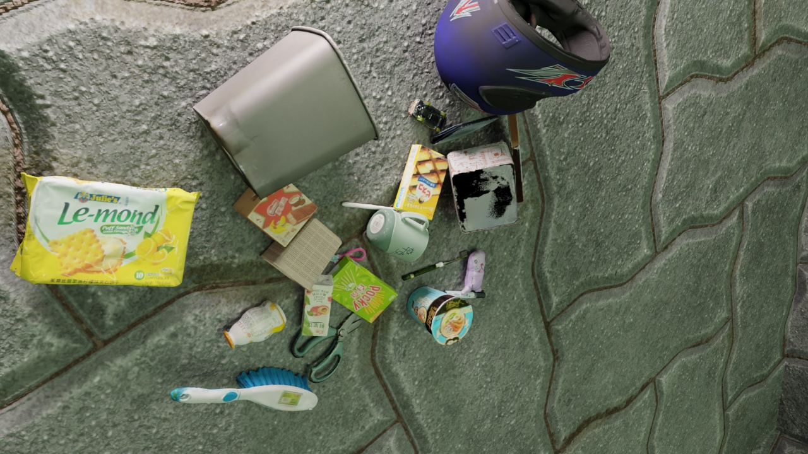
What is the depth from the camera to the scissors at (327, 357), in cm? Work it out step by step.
Edges: (351, 312), (314, 382)
Real span across the line of sight ≈ 16.3 cm
Apparent span = sqrt((351 - 314)^2 + (382 - 312)^2) = 79 px
Focal length ≈ 580 px
Depth = focal length * real span / apparent span = 580 * 16.3 / 79 = 119.7 cm
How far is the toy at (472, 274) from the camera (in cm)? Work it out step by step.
Edges: (478, 249), (471, 291)
Real span across the line of sight ≈ 9.9 cm
Apparent span = sqrt((478 - 471)^2 + (291 - 249)^2) = 43 px
Depth = focal length * real span / apparent span = 580 * 9.9 / 43 = 133.5 cm
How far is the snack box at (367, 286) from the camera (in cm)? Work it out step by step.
Edges: (331, 270), (384, 309)
Real span across the line of sight ≈ 13.5 cm
Apparent span = sqrt((384 - 331)^2 + (309 - 270)^2) = 66 px
Depth = focal length * real span / apparent span = 580 * 13.5 / 66 = 118.6 cm
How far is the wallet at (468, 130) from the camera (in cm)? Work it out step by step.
Edges: (431, 140), (497, 118)
Real span across the line of sight ≈ 14.4 cm
Apparent span = sqrt((497 - 431)^2 + (140 - 118)^2) = 70 px
Depth = focal length * real span / apparent span = 580 * 14.4 / 70 = 119.3 cm
